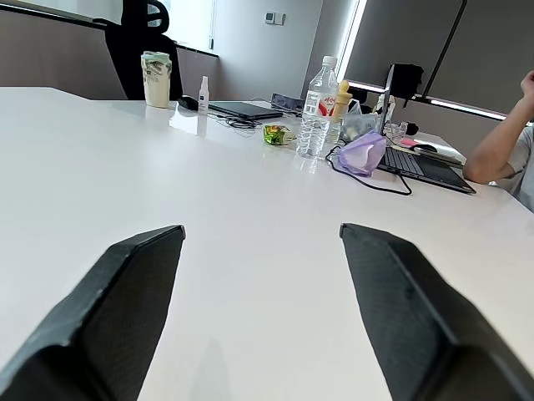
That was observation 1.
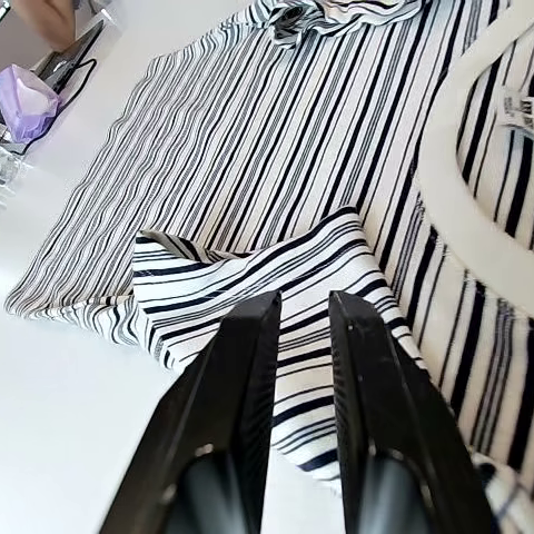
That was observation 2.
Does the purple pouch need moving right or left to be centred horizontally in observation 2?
right
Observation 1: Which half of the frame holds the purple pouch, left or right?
right
